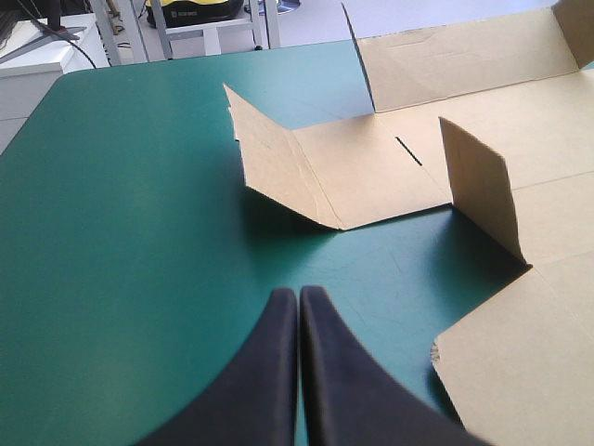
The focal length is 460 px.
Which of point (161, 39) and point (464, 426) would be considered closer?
point (464, 426)

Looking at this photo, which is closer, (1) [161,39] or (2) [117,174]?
(2) [117,174]

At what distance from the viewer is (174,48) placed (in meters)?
2.72

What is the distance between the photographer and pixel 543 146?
461 millimetres

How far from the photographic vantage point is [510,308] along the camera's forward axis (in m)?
0.32

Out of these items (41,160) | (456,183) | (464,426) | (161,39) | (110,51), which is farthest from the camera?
(161,39)

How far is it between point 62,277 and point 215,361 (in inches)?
6.42

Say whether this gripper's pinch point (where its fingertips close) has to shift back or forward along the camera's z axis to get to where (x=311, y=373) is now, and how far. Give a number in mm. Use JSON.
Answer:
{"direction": "back", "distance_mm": 34}

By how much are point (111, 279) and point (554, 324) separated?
1.076 feet

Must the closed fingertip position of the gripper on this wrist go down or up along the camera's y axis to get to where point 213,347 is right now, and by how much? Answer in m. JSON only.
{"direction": "down", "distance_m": 0.070}

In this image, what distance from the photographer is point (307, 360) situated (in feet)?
0.30

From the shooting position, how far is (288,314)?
0.10m

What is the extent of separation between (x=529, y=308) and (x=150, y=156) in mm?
398

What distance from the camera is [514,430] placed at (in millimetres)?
258

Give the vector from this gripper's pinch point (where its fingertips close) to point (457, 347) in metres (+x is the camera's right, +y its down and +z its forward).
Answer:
(0.105, 0.064, 0.180)

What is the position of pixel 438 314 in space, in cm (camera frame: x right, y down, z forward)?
(10.1, 8.0, 32.1)

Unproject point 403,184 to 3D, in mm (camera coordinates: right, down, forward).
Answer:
(104, -15, 435)

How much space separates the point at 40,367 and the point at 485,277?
322 millimetres

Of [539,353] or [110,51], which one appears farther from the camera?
[110,51]

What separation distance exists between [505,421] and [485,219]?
0.16m

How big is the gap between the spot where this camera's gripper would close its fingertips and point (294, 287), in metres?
0.23

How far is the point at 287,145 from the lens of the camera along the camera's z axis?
477mm

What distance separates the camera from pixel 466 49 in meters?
0.55

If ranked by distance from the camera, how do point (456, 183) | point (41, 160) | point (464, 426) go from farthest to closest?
point (41, 160)
point (456, 183)
point (464, 426)

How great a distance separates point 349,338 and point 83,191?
44.7 centimetres

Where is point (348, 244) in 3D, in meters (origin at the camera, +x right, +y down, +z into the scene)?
(0.046, 0.037, 0.381)

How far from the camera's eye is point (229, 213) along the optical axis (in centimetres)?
42.7
